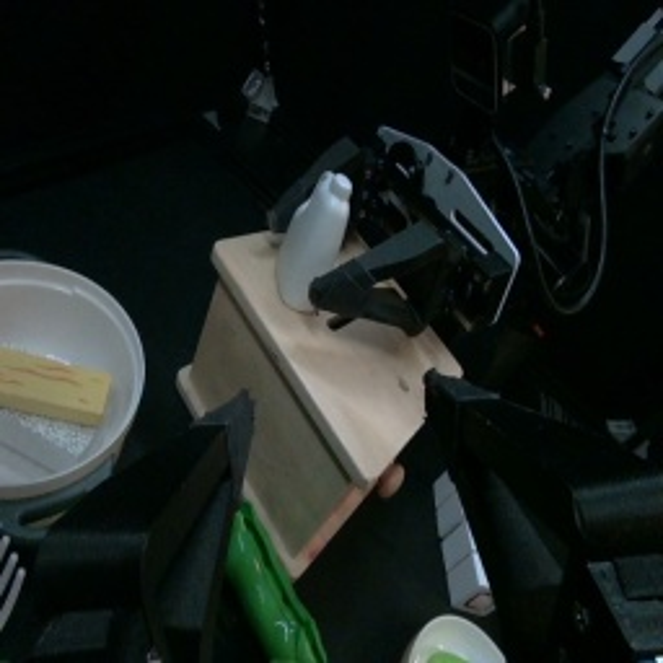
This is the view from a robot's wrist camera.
Relative to the camera, pixel (x=76, y=576) sits at a depth of 0.068 m.
The z-distance from the camera to pixel (x=591, y=558) is 0.071 m.
The Euclidean distance from pixel (x=76, y=576) to pixel (x=591, y=558) measures 0.089 m.
